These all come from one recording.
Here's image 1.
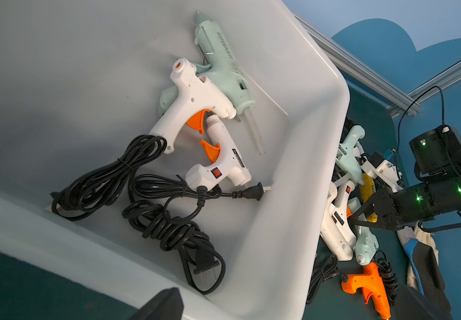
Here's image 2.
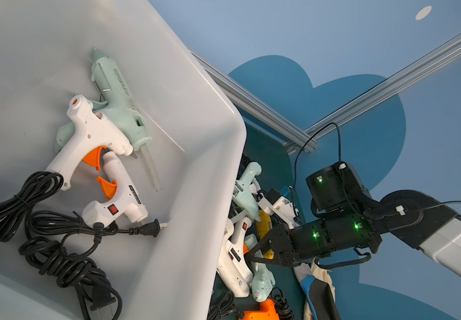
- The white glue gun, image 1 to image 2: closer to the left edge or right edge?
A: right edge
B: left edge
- B: left edge
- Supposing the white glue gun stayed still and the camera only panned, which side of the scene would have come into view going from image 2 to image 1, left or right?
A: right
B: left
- B: left
